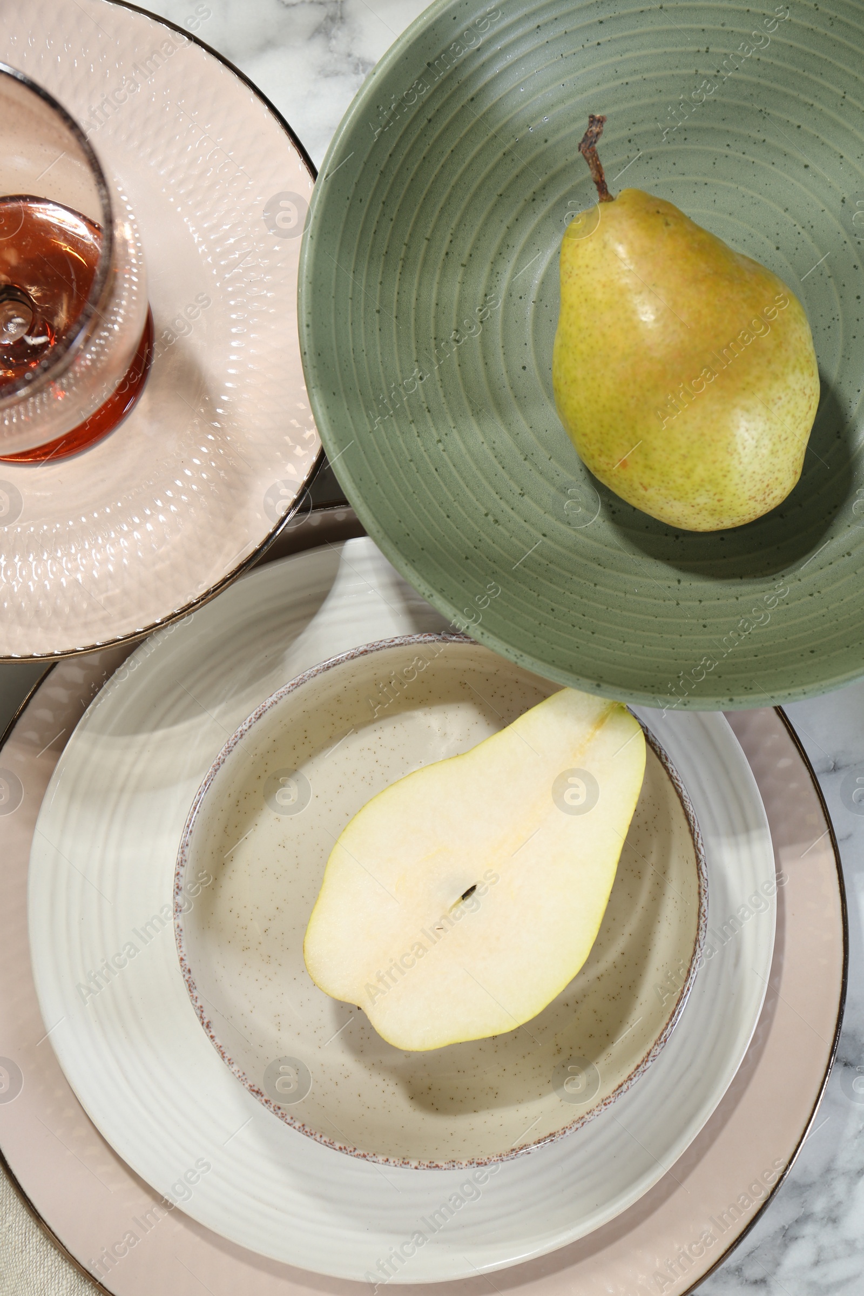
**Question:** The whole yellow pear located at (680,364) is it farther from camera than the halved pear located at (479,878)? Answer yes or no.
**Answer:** No.

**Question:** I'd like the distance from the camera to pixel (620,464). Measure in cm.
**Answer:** ~35 cm.

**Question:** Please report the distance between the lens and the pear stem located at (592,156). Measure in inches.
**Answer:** ~13 in.

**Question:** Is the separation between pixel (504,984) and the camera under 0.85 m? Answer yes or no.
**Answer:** Yes.

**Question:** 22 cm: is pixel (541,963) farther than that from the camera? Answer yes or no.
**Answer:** Yes.

